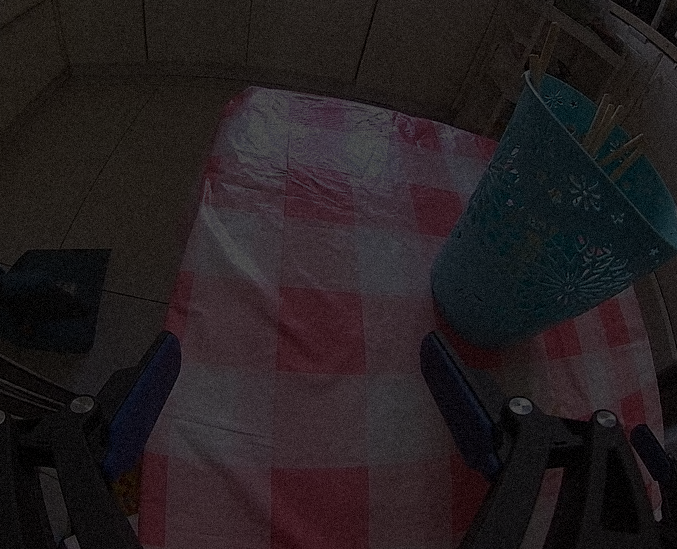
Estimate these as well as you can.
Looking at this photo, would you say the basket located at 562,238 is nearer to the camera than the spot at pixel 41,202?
yes
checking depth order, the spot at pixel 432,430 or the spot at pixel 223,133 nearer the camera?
the spot at pixel 432,430
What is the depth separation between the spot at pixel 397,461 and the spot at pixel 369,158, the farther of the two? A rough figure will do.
~5 inches
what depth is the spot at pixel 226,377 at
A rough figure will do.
~7 inches
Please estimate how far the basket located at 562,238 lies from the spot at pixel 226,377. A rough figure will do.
~7 inches
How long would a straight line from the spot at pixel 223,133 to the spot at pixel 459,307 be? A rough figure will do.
~9 inches
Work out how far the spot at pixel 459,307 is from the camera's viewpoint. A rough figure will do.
~9 inches
